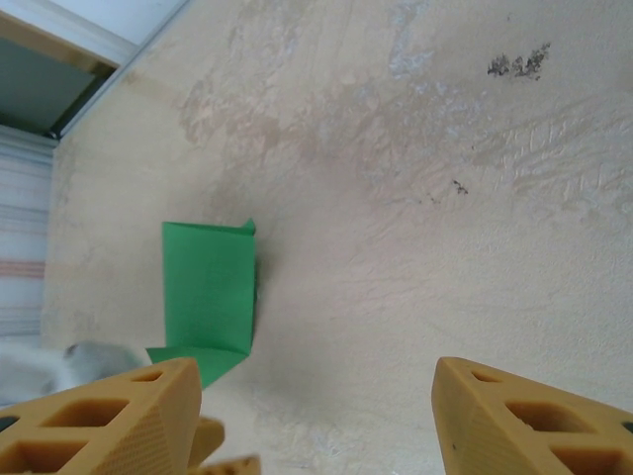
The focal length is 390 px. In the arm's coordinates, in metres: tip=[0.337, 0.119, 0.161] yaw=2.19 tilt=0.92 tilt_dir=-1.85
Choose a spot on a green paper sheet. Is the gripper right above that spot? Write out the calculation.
Green paper sheet: at (208, 259)
Going straight down, the gripper lands at: (496, 344)
Error right in the picture ≈ -0.189 m
Error up in the picture ≈ 0.056 m
Picture right, in the arm's axes = (cos(yaw), sin(yaw)) = (cos(2.19), sin(2.19)) = (-0.580, 0.814)
Picture up, in the arm's axes = (-sin(yaw), cos(yaw)) = (-0.814, -0.580)
Move = error right × picture right + error up × picture up = -0.189 × (-0.580, 0.814) + 0.056 × (-0.814, -0.580) = (0.064, -0.186) m
Target = tip + move = (0.337, 0.119) + (0.064, -0.186) = (0.401, -0.067) m
Distance to move = √(0.064² + (-0.186)²) = 0.197 m
Lined up (within 0.02 m)? 0.197 ≥ 0.02, so no
